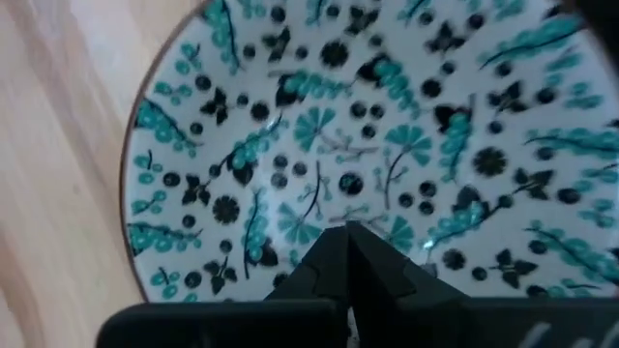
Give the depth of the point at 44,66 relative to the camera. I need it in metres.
about 0.135 metres

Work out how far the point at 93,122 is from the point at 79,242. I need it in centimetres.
about 5.1 centimetres

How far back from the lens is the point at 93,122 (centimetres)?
about 13.4 centimetres

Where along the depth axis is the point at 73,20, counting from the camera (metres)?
about 0.137 metres

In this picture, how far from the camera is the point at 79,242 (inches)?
about 5.1 inches

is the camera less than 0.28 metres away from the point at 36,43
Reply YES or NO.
YES

